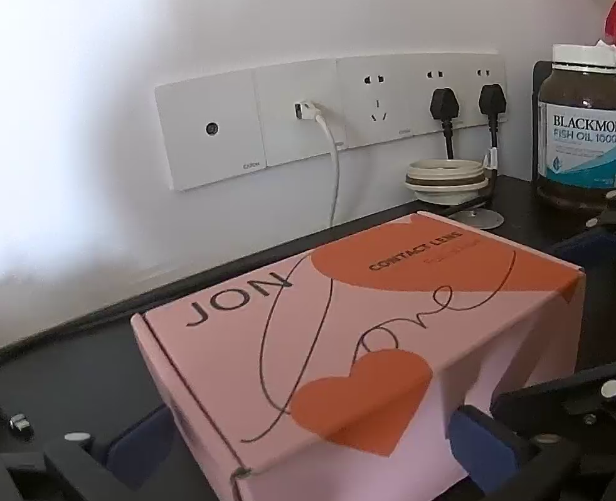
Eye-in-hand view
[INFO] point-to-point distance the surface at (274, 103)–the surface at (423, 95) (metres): 0.174
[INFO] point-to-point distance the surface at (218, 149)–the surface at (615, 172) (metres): 0.366
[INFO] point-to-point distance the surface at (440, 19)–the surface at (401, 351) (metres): 0.455
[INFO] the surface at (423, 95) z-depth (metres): 0.475
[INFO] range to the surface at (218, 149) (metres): 0.385
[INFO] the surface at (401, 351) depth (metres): 0.143
